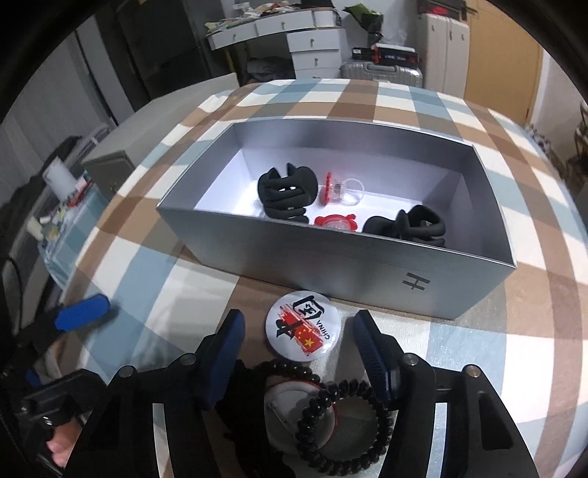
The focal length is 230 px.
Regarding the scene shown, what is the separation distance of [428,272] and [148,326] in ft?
0.610

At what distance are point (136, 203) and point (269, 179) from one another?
222 mm

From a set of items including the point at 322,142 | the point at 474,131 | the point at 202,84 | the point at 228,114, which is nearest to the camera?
the point at 322,142

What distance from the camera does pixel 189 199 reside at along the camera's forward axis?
13.3cm

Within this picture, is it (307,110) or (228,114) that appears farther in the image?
(228,114)

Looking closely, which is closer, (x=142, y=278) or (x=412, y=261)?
(x=412, y=261)

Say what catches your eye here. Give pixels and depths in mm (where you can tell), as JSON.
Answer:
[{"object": "black spiral bracelet", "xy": [342, 419]}, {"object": "grey open box", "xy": [368, 265], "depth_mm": 92}, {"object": "round white badge", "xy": [303, 327], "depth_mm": 121}]

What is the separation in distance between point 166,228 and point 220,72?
195.5 cm

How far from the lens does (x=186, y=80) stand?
1339 millimetres

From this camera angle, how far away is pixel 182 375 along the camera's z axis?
0.215 feet

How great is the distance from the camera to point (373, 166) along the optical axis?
152mm

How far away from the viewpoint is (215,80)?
0.420 metres

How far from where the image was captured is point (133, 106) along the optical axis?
1.681 metres

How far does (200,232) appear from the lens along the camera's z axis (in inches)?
4.55

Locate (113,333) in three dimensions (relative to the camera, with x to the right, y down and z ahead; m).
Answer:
(-0.165, 0.069, 0.140)

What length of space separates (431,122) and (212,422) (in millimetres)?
404

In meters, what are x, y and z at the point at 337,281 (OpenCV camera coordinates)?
(0.019, 0.013, 0.114)

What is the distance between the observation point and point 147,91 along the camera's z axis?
4.890 feet
